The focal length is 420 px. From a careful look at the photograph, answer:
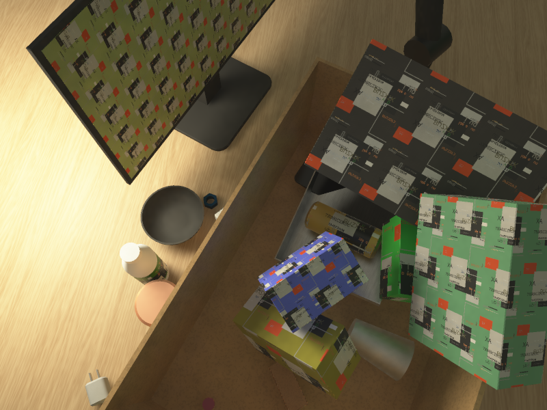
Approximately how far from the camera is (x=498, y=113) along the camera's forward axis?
0.55m

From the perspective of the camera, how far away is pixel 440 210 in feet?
1.73

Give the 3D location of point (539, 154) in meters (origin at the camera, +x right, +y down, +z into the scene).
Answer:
(0.351, -0.066, 0.553)

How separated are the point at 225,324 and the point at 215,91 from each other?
486 millimetres

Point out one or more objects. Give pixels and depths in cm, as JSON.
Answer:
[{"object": "bottle", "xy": [143, 263], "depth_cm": 65.4}, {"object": "cup", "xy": [382, 348], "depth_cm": 67.0}, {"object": "plug", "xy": [98, 389], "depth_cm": 67.8}, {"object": "bowl", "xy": [172, 214], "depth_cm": 81.5}]

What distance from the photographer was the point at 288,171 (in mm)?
854

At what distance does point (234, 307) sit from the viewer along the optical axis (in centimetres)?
75.3

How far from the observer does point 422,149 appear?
1.907 ft

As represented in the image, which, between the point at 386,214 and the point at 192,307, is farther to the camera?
the point at 386,214

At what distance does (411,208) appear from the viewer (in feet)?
1.98

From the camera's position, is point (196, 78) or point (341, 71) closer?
point (341, 71)

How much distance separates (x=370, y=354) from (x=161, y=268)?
376 millimetres

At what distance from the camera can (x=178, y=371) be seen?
71.2cm

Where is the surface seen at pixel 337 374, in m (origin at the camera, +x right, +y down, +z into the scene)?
(0.087, 0.229, 0.567)

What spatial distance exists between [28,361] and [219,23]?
26.65 inches

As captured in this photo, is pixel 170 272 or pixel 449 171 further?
pixel 170 272

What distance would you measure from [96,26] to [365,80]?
0.35 metres

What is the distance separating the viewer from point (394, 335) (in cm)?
68.8
